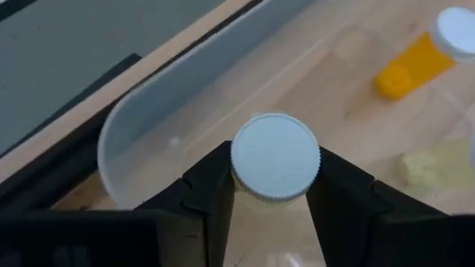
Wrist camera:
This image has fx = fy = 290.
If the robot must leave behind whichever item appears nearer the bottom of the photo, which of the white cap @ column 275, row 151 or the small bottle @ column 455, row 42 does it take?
the small bottle
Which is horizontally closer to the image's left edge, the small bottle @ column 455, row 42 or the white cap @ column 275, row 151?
the white cap
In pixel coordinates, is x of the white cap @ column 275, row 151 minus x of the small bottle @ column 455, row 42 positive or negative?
negative
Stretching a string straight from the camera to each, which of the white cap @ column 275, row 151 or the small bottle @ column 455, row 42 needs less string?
the white cap
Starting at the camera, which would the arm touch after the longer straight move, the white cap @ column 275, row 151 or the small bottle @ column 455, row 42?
the small bottle
